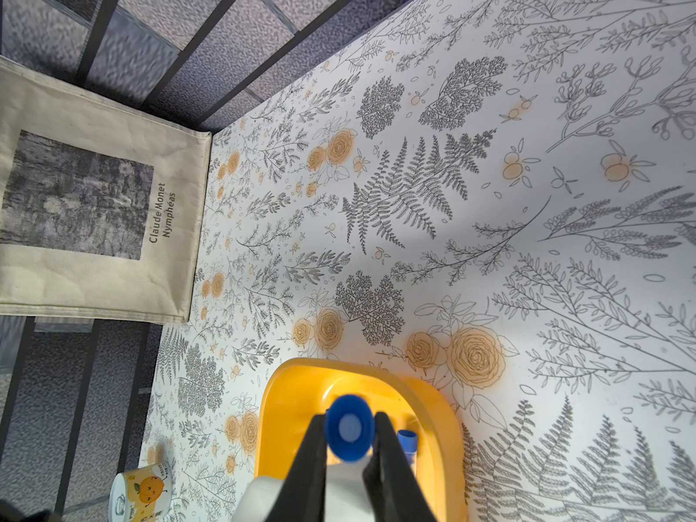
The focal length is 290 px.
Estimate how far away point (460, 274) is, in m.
0.23
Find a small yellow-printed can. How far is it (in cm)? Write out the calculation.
Pixel: (142, 488)
Endpoints: (110, 492), (171, 492)
Span in pixels = 171 - 110 = 61 px
Real span ≈ 8.9 cm
Depth = focal length × real span / span in pixels = 290 × 8.9 / 61 = 42.3 cm
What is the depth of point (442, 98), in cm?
26.6
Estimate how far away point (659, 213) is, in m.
0.16
